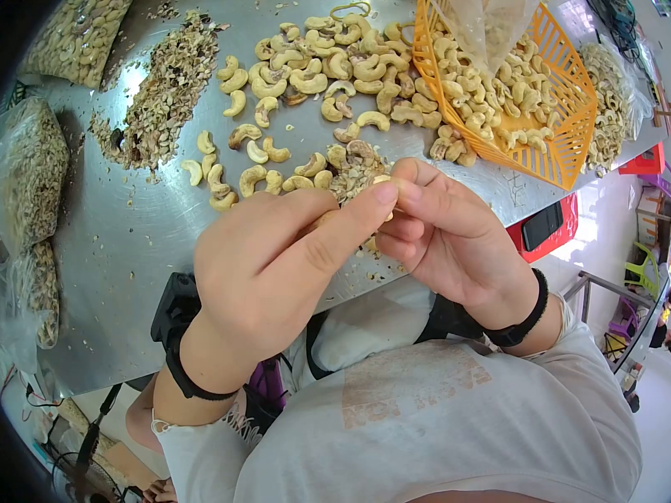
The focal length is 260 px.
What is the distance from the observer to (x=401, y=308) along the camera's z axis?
0.29 meters

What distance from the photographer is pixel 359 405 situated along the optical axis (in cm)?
16.5

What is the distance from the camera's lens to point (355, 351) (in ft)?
0.87

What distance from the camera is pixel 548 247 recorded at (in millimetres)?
509

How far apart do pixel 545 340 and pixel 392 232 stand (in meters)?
0.20

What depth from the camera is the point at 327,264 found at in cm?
10.0

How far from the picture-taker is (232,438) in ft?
0.62

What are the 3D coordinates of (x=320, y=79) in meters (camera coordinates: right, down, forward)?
(-0.016, -0.139, 0.176)

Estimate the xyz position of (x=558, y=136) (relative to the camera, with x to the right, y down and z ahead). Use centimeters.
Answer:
(26.3, -14.2, 19.9)

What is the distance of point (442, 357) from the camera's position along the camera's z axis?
19.7cm

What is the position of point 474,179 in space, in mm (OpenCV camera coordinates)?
(135, -72, 220)

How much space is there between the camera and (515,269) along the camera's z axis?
13.5 centimetres

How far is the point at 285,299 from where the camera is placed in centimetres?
9.8

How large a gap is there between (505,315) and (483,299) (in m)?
0.04

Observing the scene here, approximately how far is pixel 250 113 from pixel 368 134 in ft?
0.34
